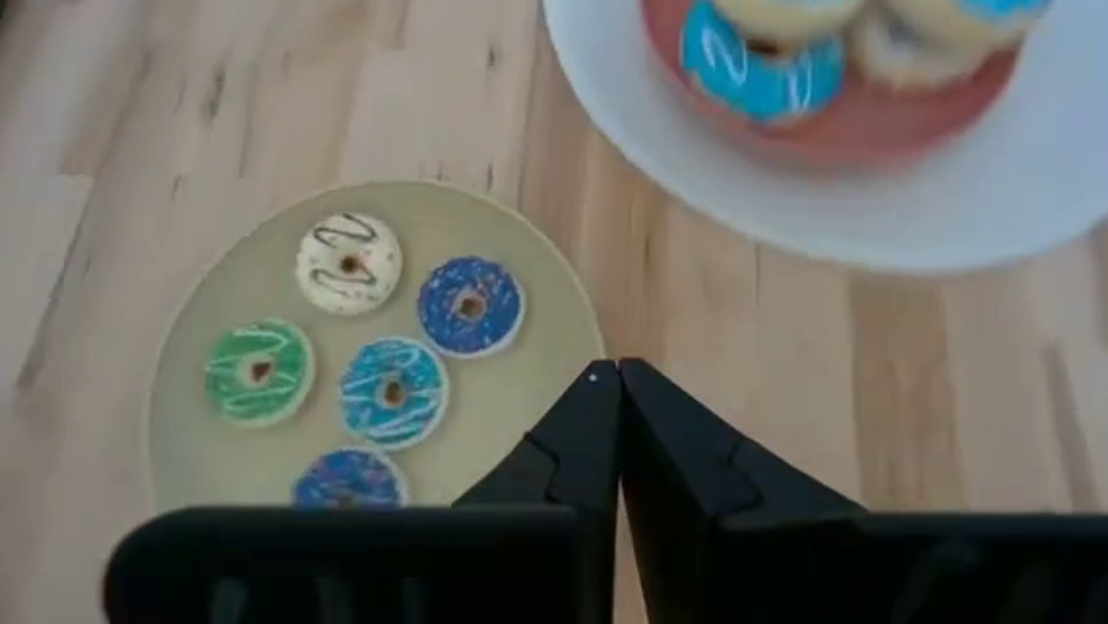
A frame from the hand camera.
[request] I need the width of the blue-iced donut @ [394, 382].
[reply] That'd be about 46 mm.
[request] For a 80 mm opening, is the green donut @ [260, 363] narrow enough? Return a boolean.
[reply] true
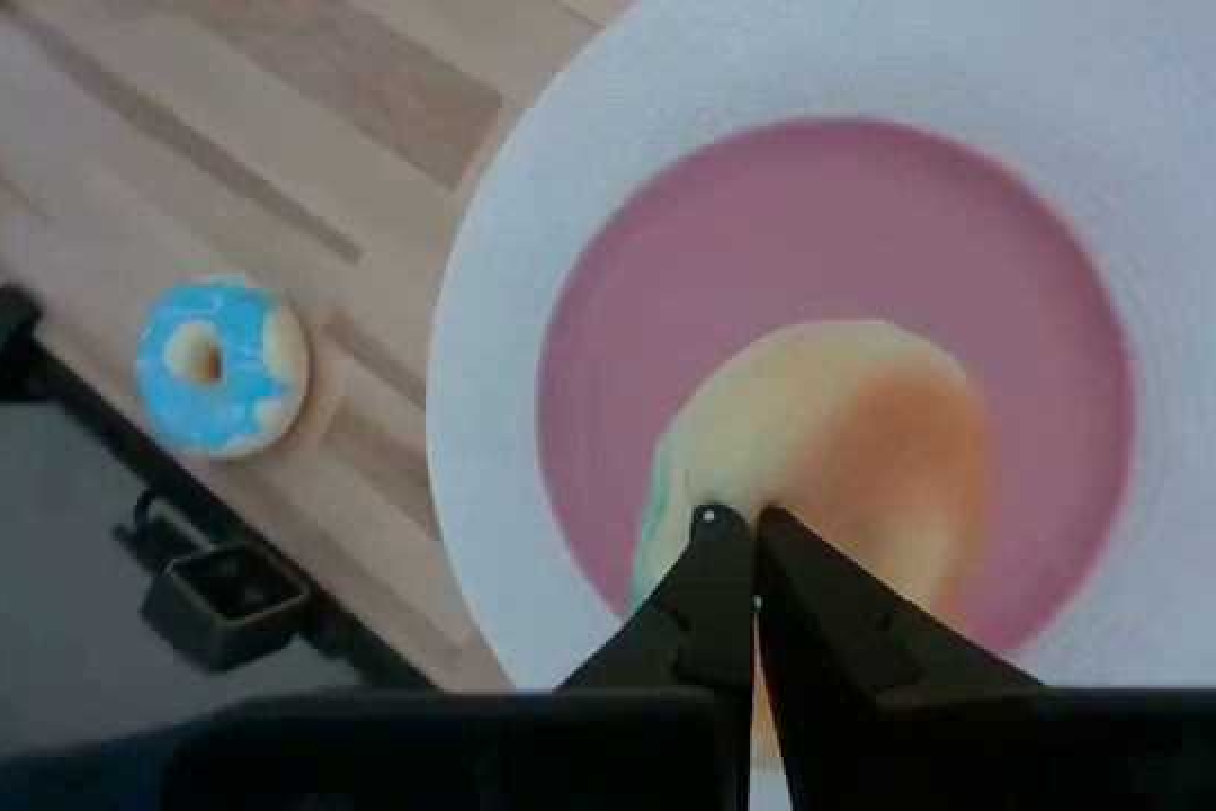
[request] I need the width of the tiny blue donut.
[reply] That'd be about 80 mm.
